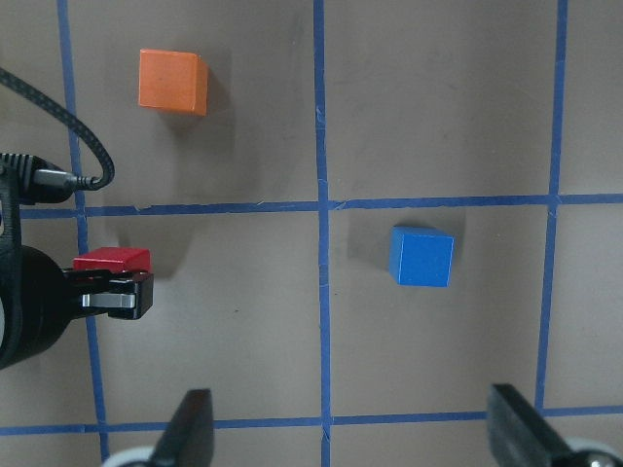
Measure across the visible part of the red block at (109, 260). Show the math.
Real size: about 6.7 cm
Edge pixels: (73, 260), (150, 260)
Size in pixels = 150 - 73 = 77 px
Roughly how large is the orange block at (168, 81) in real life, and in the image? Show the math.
Real size: about 6.1 cm
Edge pixels: (139, 80), (207, 84)
Size in pixels = sqrt((207 - 139)^2 + (84 - 80)^2) = 68 px
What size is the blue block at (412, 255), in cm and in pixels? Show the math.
Real size: about 5.8 cm
Edge pixels: (391, 254), (451, 259)
Size in pixels = sqrt((451 - 391)^2 + (259 - 254)^2) = 60 px
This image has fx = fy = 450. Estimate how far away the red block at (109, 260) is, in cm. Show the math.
Distance = focal length * real size / size in pixels = 450 * 6.7 / 77 = 39.2 cm
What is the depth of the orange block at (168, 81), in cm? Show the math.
Distance = focal length * real size / size in pixels = 450 * 6.1 / 68 = 40.4 cm
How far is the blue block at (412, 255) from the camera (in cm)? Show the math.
Distance = focal length * real size / size in pixels = 450 * 5.8 / 60 = 43.5 cm
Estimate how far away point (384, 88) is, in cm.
44.4
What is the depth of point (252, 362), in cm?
48.6
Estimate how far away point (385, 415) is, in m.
0.501
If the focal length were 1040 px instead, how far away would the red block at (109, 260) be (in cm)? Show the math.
Distance = focal length * real size / size in pixels = 1040 * 6.7 / 77 = 90.5 cm
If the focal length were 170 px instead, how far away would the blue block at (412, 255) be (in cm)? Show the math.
Distance = focal length * real size / size in pixels = 170 * 5.8 / 60 = 16.4 cm
